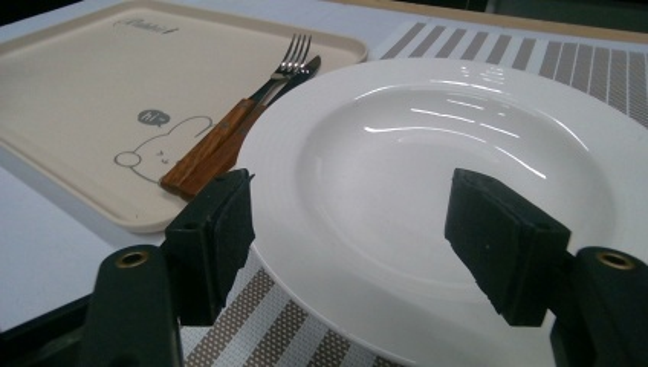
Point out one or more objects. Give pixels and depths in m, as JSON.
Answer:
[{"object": "plate", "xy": [405, 182], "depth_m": 0.191}, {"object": "tray", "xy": [93, 92], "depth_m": 0.299}]

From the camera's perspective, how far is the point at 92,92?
0.299m

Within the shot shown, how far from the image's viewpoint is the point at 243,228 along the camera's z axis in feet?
0.292

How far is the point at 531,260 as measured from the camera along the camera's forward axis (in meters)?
0.069

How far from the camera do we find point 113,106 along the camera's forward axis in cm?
28.0

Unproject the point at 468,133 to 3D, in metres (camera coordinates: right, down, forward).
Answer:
(0.093, -0.032, 0.213)

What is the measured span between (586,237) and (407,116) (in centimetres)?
12.1

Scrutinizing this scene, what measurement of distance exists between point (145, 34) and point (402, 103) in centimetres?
33.7

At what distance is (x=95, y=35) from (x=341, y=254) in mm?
434

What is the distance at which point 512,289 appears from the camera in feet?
0.240

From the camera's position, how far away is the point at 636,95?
0.255 metres

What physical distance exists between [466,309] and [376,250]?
0.051 meters

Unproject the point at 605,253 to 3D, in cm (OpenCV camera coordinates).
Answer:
(5.6, 1.4, 6.5)

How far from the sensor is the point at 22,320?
15.4 centimetres

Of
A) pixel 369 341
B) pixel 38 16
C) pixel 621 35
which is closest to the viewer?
pixel 369 341

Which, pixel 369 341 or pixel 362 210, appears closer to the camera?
pixel 369 341

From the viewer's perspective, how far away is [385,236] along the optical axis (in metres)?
0.166

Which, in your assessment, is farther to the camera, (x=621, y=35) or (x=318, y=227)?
(x=621, y=35)
